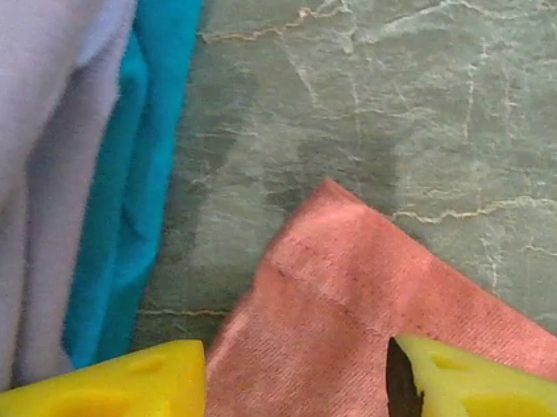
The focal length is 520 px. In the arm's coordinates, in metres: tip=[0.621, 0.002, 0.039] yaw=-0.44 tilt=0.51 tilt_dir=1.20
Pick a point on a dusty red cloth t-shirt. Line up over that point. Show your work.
Dusty red cloth t-shirt: at (316, 290)
Where the gripper would land: (293, 339)
Gap right in the picture ≈ 0.005 m
Gap up in the picture ≈ 0.010 m
Picture right, in the arm's axes = (cos(yaw), sin(yaw)) = (cos(-0.44), sin(-0.44)) = (0.905, -0.426)
Picture up, in the arm's axes = (-sin(yaw), cos(yaw)) = (0.426, 0.905)
Move = gap right × picture right + gap up × picture up = 0.005 × (0.905, -0.426) + 0.010 × (0.426, 0.905) = (0.009, 0.007) m
Goal = tip + move = (0.621, 0.002) + (0.009, 0.007) = (0.630, 0.009) m
Length of the move = √(0.009² + 0.007²) = 0.011 m
Lined up before the move (within 0.02 m)? 0.011 < 0.02, so yes
